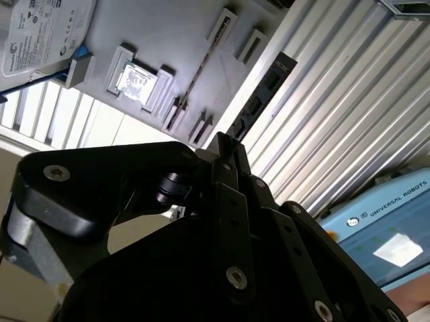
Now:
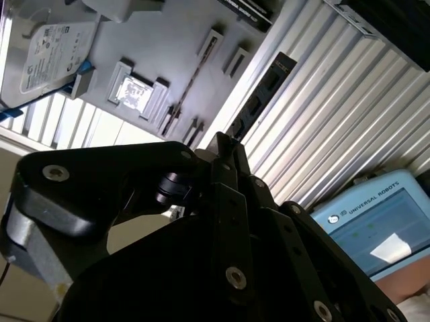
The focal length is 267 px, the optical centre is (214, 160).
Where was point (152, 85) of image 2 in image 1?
[156, 73]
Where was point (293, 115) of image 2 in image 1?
[311, 108]
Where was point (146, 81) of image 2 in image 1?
[150, 69]
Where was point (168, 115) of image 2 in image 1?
[173, 107]
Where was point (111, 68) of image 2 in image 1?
[110, 54]
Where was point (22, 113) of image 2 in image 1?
[6, 100]
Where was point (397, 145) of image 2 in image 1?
[423, 141]
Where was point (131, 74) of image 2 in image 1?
[133, 60]
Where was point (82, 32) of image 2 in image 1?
[77, 9]
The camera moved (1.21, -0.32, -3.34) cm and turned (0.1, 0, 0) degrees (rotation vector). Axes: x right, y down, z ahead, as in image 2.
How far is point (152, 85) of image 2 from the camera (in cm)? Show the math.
In image 1: (156, 73)
Lens distortion: small
Without the rotation = (156, 73) rotated by (-0.1, 0, 0) degrees = (156, 74)
Parallax in y = 74 - 85 = -11 px
Pixels from centre = 74 - 160 = -86 px
Depth = (focal length * move down - pixels from centre * move ahead) / parallax = (267 * (-0.32) - (-86) * (-3.34)) / (-11) = (-85.44 - 287.24) / (-11) = -372.68 / (-11) = 33.9 cm
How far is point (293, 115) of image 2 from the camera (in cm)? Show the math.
In image 1: (311, 108)
Lens distortion: small
Without the rotation = (311, 108) rotated by (-0.1, 0, 0) degrees = (311, 108)
Parallax in x = 311 - 293 = 18 px
Pixels from centre = 311 - 214 = 97 px
Depth = (focal length * move right - pixels from centre * move ahead) / parallax = (267 * 1.21 - 97 * (-3.34)) / 18 = (323.07 - (-323.98)) / 18 = 647.05 / 18 = 35.9 cm
